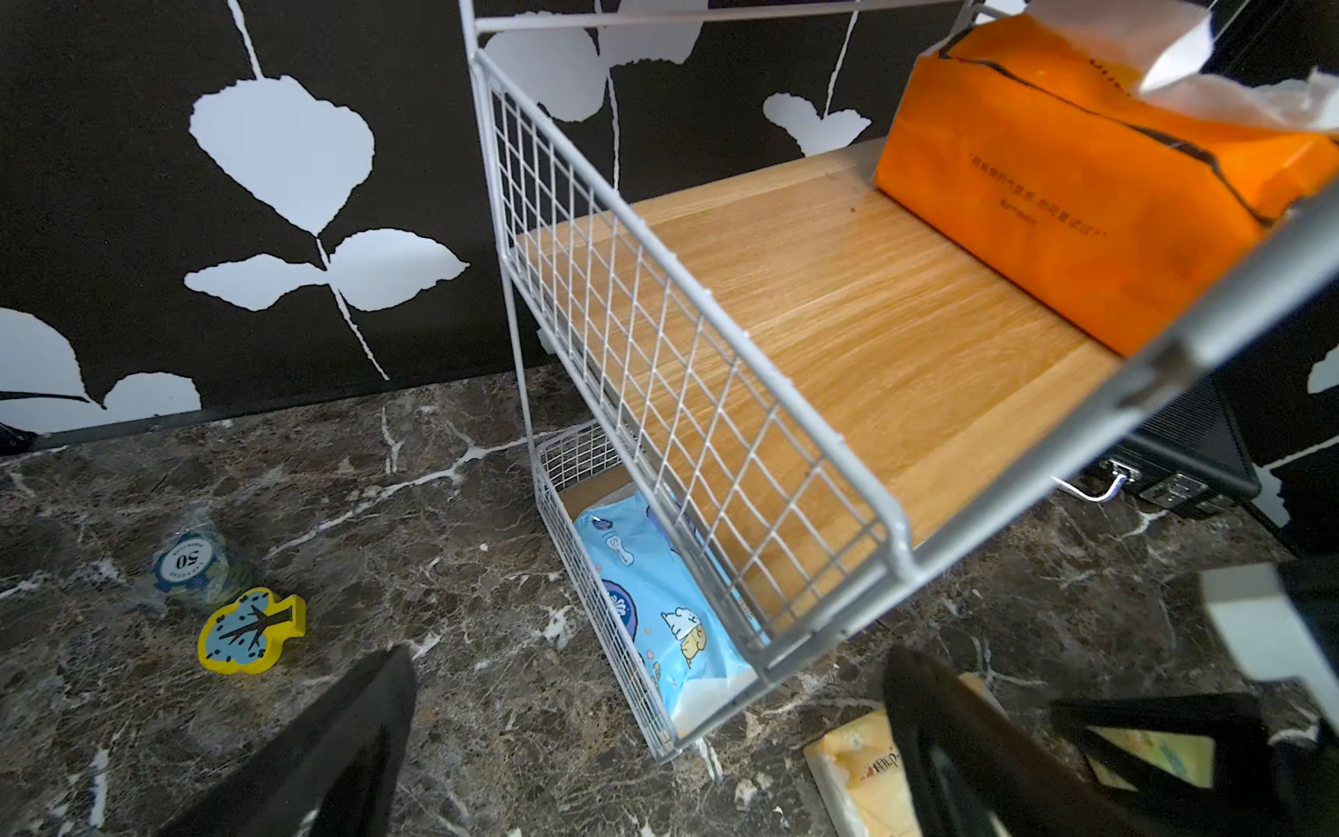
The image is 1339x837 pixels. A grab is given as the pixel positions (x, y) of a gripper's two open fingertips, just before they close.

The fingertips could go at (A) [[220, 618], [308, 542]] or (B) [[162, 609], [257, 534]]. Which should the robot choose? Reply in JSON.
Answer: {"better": "B", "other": "slips"}

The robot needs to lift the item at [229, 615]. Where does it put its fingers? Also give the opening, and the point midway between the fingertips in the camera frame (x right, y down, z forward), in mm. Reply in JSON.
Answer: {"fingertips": [[179, 641], [280, 540]], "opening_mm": 71, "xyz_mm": [-287, 115, 317]}

